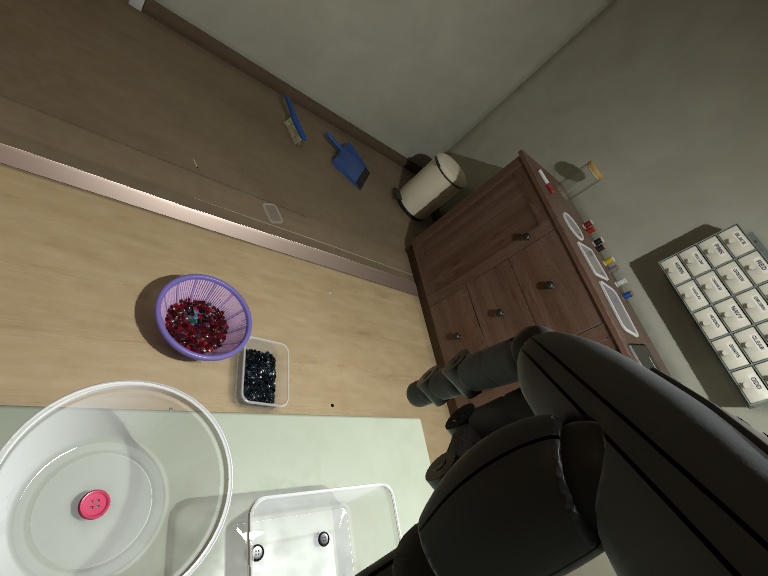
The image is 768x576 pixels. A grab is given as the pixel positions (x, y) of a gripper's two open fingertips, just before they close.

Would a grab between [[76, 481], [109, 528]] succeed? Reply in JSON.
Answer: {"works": true}

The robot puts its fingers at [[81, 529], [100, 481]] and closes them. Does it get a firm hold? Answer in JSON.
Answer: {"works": true}

